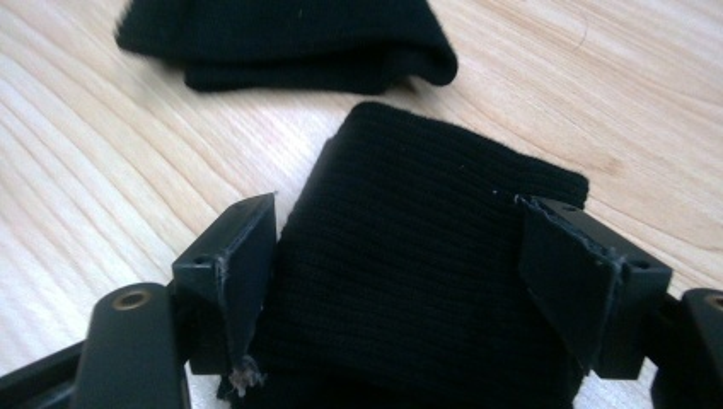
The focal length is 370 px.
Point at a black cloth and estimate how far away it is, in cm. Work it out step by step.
Pixel: (319, 45)
Opposite edges: (121, 46), (449, 46)
Size in pixels = 449 - 121 = 328 px
Real size ~ 11.1 cm
Distance from the camera = focal length * real size / size in pixels = 370 * 11.1 / 328 = 12.5 cm
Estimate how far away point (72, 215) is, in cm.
11.6
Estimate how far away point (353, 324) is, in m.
0.082
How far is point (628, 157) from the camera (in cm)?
13.5
